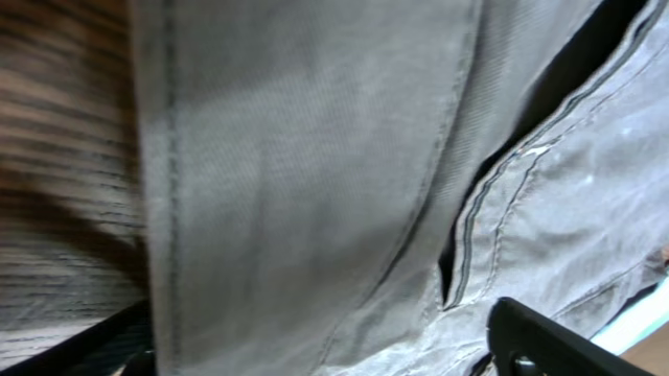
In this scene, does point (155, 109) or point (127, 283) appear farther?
point (127, 283)

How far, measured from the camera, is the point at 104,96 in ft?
0.198

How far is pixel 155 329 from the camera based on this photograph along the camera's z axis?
82mm

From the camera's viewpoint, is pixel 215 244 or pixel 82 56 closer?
pixel 82 56

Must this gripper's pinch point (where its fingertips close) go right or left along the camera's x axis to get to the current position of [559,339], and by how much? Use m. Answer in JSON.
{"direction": "right", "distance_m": 0.046}

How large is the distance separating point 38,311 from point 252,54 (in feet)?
0.248

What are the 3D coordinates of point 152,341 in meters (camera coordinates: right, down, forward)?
(-0.045, 0.037, 0.082)

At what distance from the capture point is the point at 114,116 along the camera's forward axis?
0.063 m

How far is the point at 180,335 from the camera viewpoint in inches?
3.53

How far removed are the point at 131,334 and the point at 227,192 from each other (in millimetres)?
38

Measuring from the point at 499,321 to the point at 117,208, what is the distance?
0.098 meters

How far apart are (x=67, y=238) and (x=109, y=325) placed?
2.0cm

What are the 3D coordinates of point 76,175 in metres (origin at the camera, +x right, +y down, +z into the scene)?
(-0.050, -0.003, 0.065)

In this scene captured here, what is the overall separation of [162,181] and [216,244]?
0.020 m

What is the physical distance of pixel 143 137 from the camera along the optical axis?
64mm

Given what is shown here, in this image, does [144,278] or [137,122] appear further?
[144,278]

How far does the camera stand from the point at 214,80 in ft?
0.209

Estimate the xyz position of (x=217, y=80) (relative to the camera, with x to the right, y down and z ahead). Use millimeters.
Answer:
(-22, -20, 64)

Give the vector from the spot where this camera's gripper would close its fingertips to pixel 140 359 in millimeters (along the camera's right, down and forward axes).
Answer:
(-46, 7, -14)

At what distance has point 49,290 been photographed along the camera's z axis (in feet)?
0.246

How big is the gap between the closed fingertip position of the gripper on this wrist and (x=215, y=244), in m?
0.037

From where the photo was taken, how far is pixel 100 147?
65 mm

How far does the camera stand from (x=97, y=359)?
0.064 m
